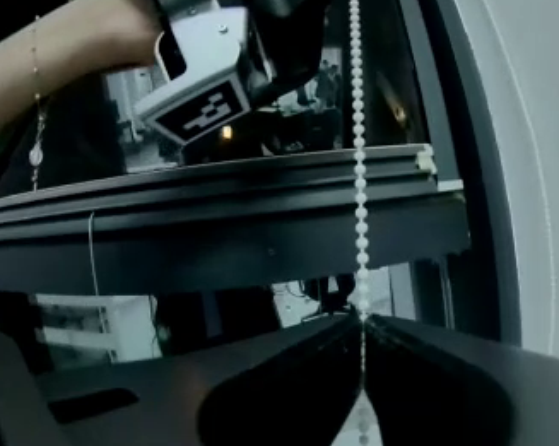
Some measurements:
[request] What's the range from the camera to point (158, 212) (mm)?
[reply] 263 millimetres
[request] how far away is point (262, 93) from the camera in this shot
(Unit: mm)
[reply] 169 millimetres
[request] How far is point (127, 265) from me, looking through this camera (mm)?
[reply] 268 millimetres
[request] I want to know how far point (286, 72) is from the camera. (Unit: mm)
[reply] 162 millimetres
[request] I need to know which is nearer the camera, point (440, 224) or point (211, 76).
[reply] point (211, 76)
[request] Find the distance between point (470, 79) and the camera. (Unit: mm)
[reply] 201 millimetres
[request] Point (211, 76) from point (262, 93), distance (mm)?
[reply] 65 millimetres
